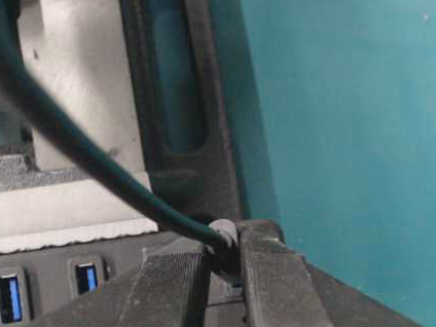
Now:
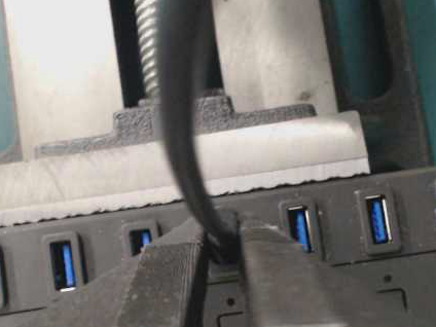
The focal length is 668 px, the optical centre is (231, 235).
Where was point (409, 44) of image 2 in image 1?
[223, 102]
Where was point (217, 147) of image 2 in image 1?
[11, 205]
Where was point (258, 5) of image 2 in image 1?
[69, 64]
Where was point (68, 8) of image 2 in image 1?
out of view
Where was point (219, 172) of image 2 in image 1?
[11, 229]
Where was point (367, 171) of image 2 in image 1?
[155, 229]
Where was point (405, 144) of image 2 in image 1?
[218, 196]
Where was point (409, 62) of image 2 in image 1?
[222, 119]
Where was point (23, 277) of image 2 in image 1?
out of view
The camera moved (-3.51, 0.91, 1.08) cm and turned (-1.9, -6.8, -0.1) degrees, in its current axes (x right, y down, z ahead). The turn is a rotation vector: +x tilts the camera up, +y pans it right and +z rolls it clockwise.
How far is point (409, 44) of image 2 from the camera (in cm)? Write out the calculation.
In image 1: (223, 102)
Lens distortion: small
With the camera's turn undone = (223, 102) rotated by (1.9, 6.8, 0.1) degrees = (303, 78)
Disparity in x = 303 - 409 = -106 px
Pixels from centre = 303 - 231 = 72 px
Depth = (focal length * move right - pixels from centre * move ahead) / disparity = (668 * (-3.51) - 72 * 1.08) / (-106) = (-2344.68 - 77.76) / (-106) = -2422.44 / (-106) = 22.9 cm
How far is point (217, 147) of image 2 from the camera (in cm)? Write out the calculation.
In image 1: (11, 205)
Lens distortion: small
With the camera's turn undone = (11, 205) rotated by (1.9, 6.8, 0.1) degrees = (96, 184)
Disparity in x = 96 - 217 = -121 px
Pixels from centre = 96 - 231 = -135 px
Depth = (focal length * move right - pixels from centre * move ahead) / disparity = (668 * (-3.51) - (-135) * 1.08) / (-121) = (-2344.68 - (-145.8)) / (-121) = -2198.88 / (-121) = 18.2 cm
